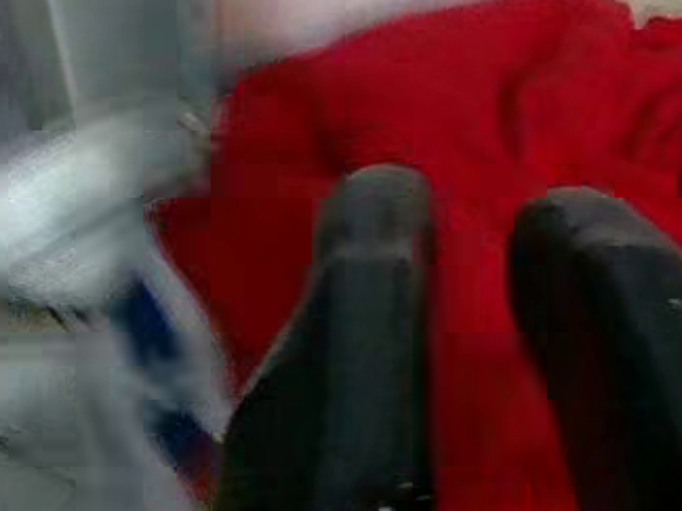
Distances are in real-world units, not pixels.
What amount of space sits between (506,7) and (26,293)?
0.187 m

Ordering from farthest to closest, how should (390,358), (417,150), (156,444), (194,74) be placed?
(194,74) → (417,150) → (156,444) → (390,358)

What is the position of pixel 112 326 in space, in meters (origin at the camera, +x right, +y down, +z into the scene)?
(-0.047, 0.014, 0.182)

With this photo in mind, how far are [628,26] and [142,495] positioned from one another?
22.5 cm

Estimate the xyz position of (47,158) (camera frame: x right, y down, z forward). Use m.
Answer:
(-0.090, -0.030, 0.265)

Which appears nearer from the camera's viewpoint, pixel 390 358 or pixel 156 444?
pixel 390 358

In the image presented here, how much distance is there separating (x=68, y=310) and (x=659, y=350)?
0.757ft

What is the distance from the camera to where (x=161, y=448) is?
0.170 metres

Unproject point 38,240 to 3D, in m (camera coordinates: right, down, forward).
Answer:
(-0.093, -0.005, 0.270)

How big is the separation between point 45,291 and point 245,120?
0.082 m

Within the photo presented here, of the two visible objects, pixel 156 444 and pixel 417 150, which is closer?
pixel 156 444

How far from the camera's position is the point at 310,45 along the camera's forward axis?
0.316m

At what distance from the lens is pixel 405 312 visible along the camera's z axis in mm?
71

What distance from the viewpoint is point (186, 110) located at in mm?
262

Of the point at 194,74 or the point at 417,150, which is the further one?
the point at 194,74

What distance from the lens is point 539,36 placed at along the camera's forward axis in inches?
11.03

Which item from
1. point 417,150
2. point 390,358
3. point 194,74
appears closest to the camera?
point 390,358

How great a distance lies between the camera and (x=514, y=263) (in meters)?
0.092

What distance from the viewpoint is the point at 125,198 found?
266 millimetres

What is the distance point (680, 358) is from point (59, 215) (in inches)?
9.26

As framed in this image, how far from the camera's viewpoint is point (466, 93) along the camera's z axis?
10.24 inches

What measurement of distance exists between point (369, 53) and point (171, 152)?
0.234 ft

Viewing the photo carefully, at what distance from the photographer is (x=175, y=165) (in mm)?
256
